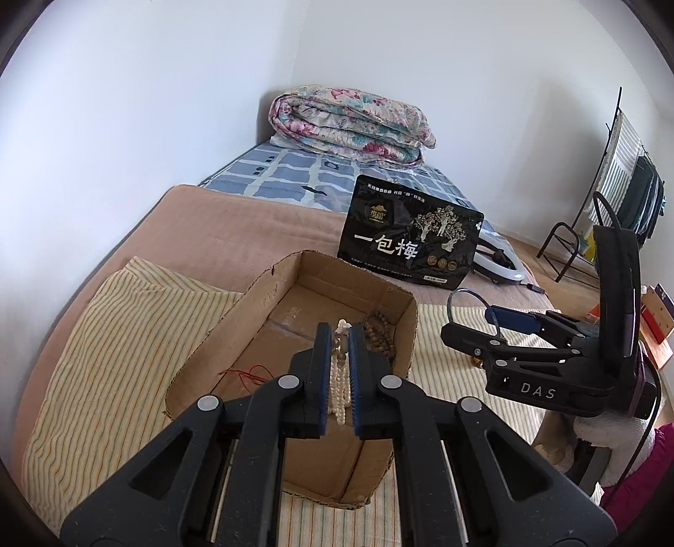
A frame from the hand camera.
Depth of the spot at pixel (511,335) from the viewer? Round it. Approximately 38 cm.
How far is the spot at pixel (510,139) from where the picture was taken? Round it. Approximately 135 cm.
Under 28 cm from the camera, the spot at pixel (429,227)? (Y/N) N.
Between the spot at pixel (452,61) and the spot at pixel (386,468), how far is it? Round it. Approximately 182 cm.
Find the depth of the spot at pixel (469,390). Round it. Approximately 28 cm.
